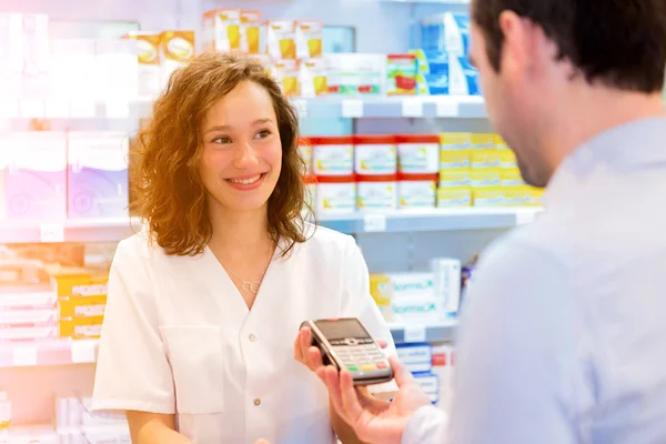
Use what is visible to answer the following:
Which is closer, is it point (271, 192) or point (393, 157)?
point (271, 192)

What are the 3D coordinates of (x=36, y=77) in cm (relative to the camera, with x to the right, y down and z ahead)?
(-101, -49, 313)

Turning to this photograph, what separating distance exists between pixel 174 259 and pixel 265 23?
163 centimetres

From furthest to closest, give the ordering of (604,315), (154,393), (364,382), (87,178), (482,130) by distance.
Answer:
(482,130)
(87,178)
(154,393)
(364,382)
(604,315)

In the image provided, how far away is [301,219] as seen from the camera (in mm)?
2297

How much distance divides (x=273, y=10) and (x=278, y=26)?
398 mm

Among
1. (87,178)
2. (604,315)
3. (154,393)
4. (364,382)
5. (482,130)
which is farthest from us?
(482,130)

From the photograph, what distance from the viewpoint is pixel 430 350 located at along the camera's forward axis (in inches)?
146

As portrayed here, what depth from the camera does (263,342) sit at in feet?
6.90

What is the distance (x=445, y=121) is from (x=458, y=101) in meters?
0.61

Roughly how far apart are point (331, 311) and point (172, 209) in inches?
17.5

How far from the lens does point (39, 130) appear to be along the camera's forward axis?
125 inches

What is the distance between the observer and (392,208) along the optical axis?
11.8 ft

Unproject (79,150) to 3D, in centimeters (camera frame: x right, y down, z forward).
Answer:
(-89, -25, 320)

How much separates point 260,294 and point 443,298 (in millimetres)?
1734

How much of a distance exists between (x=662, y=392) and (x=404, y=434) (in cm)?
50

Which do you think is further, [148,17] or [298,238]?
[148,17]

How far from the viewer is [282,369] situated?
2.10m

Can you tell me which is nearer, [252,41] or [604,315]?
[604,315]

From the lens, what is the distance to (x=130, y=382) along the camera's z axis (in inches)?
79.9

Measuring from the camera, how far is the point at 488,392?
85 centimetres

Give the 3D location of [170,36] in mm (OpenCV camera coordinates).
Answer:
(-577, -659, 3254)

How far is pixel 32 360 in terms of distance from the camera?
3084 millimetres
